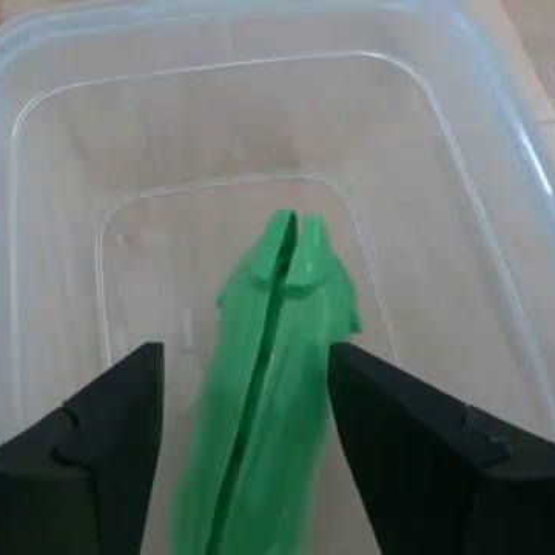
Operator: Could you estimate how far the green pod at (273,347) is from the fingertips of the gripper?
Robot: From the end effector fingertips to the green pod at (273,347) it is 7 millimeters.
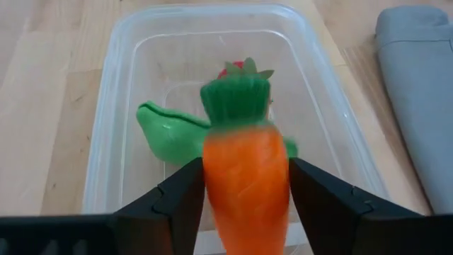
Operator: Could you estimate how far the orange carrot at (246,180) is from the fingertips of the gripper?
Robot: From the end effector fingertips to the orange carrot at (246,180) it is 22 millimeters.
